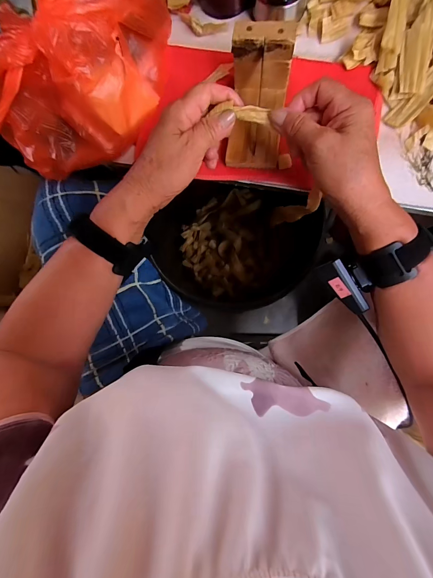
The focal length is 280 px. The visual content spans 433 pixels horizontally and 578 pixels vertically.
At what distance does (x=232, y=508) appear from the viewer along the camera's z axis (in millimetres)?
155

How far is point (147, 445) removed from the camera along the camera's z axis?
174 mm

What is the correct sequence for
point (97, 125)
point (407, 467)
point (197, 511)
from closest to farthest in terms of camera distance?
point (197, 511) → point (407, 467) → point (97, 125)

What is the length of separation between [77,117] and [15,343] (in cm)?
25.9

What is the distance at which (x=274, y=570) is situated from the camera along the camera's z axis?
133mm

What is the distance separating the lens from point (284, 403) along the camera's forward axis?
0.23 meters

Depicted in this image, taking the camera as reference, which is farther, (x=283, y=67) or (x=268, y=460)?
(x=283, y=67)

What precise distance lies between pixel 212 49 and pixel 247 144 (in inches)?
5.76

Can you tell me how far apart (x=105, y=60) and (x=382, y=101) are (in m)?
0.30

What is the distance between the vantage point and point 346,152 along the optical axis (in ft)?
0.77

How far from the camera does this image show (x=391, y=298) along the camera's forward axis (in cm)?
26.8

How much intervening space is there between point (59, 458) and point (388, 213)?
30.4 cm

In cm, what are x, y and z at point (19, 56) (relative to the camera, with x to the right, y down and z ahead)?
(-19.0, -22.4, 27.4)

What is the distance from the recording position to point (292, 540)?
148 millimetres

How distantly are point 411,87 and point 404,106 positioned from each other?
0.058 feet

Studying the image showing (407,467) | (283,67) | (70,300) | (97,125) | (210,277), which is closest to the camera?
(407,467)

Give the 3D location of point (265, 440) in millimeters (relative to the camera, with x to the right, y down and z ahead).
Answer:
(36, 112, 211)

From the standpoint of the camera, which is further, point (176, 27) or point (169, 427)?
point (176, 27)

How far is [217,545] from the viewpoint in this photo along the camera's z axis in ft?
0.45

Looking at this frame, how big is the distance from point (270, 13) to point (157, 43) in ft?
0.45

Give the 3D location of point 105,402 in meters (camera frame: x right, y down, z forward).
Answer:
(-0.091, 0.092, 0.231)

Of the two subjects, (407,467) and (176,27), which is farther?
(176,27)

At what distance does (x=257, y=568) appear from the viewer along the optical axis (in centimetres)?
13.4
